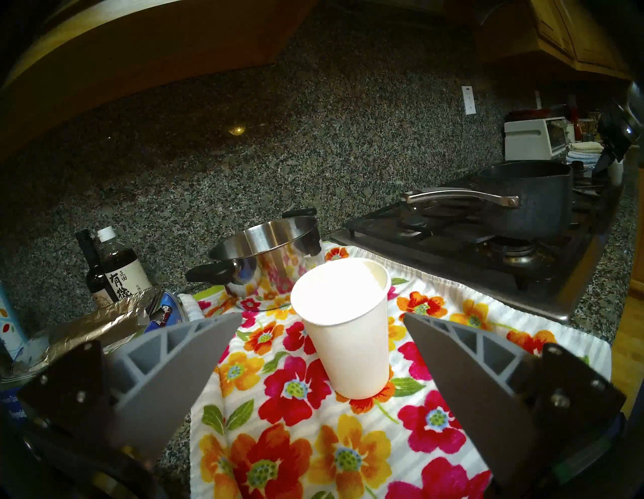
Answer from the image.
depth to the floral towel at (313,435): 186 millimeters
3D distance between the spot at pixel (520,154) and the floral towel at (313,435): 1321 millimeters
the spot at pixel (443,117) camera depth: 813 millimeters
the spot at pixel (145,129) distance from the spot at pixel (189,123): 95 millimeters
camera range to the spot at pixel (538,151): 878 millimeters
